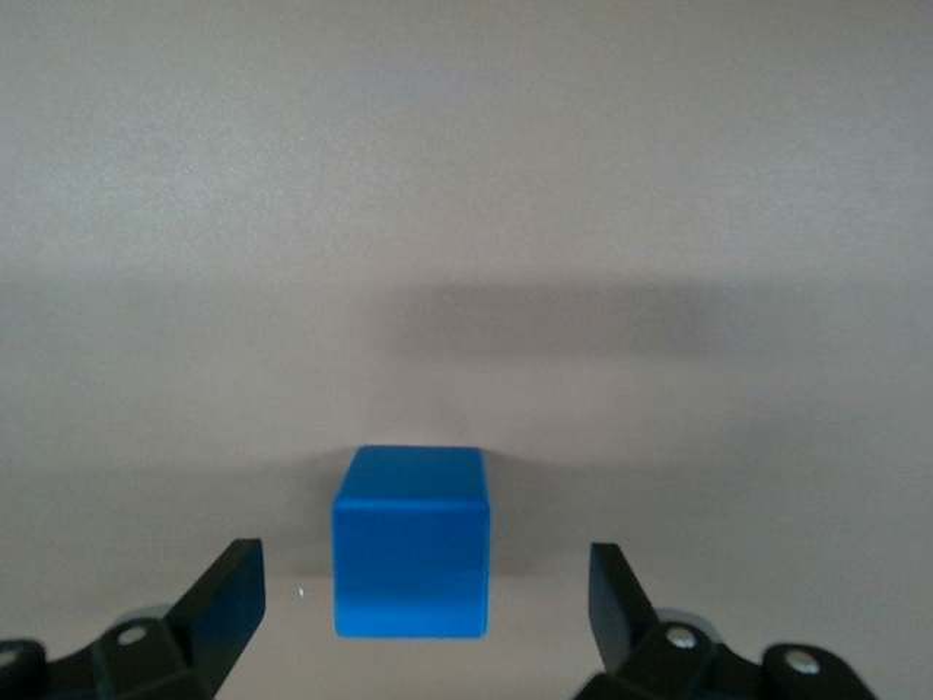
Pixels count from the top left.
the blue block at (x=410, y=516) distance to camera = 17.6 centimetres
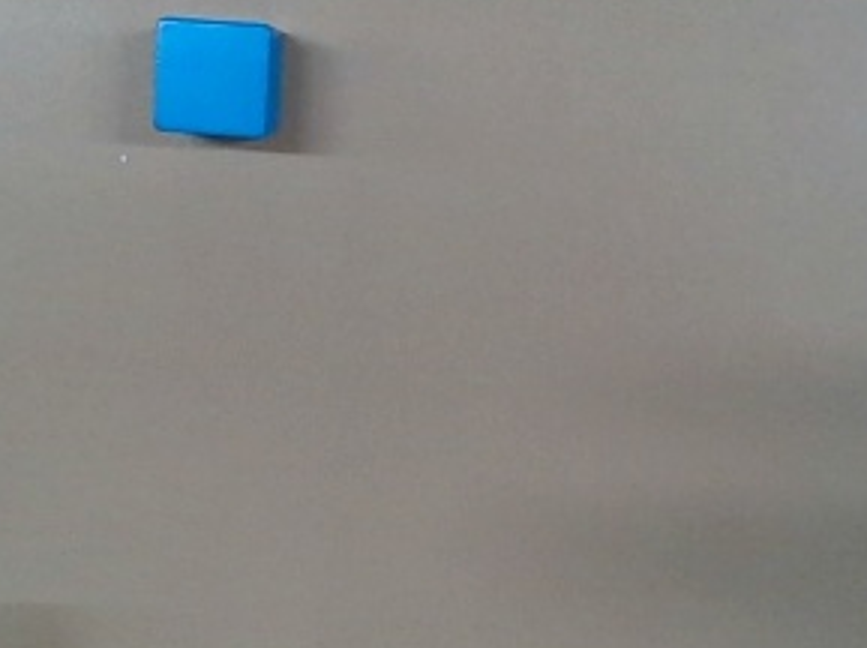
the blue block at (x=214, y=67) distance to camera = 50.4 centimetres
